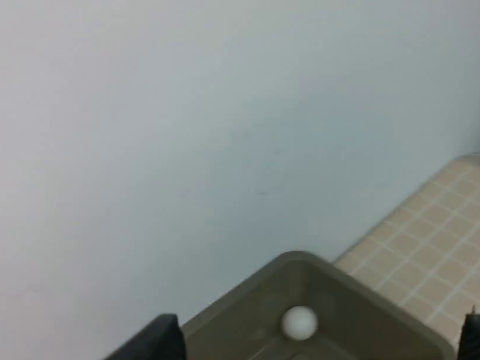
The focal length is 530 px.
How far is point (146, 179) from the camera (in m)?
0.395
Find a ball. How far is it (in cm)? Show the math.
Pixel: (299, 318)
Endpoints: (282, 323), (317, 323)
Apparent span = 317 - 282 = 35 px
Real span ~ 4.1 cm
Distance = focal length * real span / apparent span = 530 * 4.1 / 35 = 62.1 cm
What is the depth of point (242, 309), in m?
0.568
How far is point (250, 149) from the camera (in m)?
0.476
